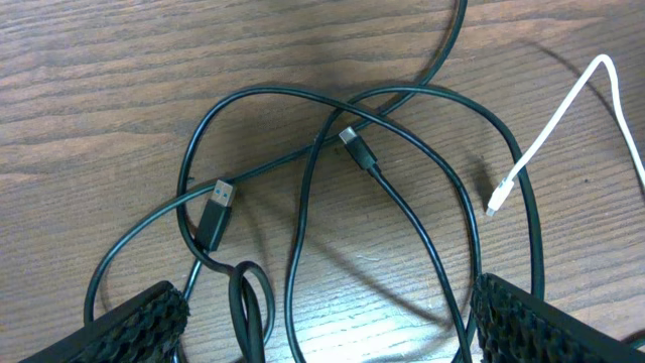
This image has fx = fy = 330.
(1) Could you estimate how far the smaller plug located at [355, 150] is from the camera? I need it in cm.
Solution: ~18.1 cm
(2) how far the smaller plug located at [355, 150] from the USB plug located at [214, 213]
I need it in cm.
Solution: ~8.6 cm
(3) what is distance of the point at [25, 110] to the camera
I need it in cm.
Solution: ~20.1 cm
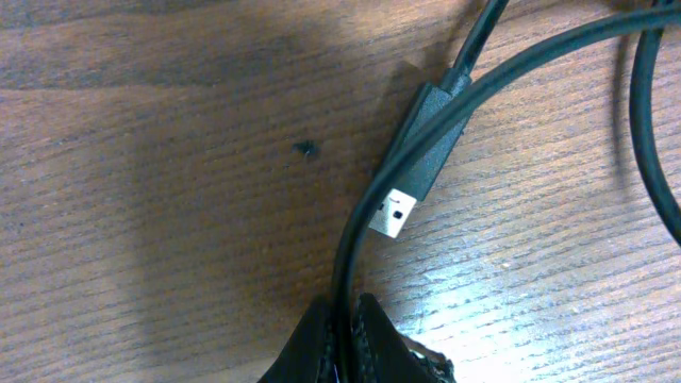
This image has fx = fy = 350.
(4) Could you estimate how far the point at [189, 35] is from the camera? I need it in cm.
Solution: ~9.0 cm
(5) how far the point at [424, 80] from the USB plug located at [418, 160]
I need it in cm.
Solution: ~2.4 cm
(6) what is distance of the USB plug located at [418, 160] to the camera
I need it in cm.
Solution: ~8.7 cm
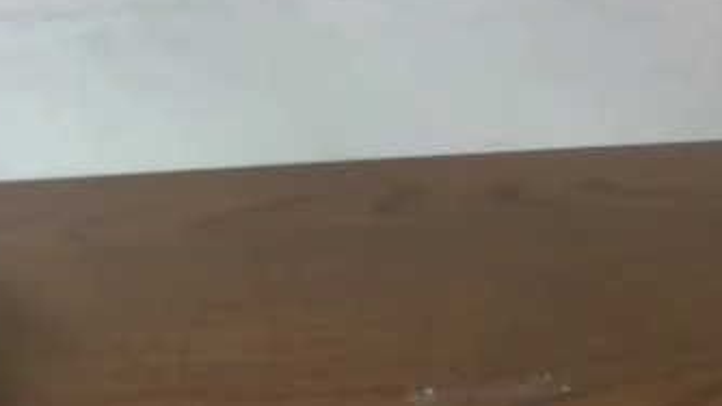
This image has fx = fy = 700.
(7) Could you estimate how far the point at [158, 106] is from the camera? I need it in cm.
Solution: ~60.0 cm
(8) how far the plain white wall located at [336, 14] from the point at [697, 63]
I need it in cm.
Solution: ~29.7 cm
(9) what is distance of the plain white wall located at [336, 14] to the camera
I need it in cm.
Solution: ~56.6 cm
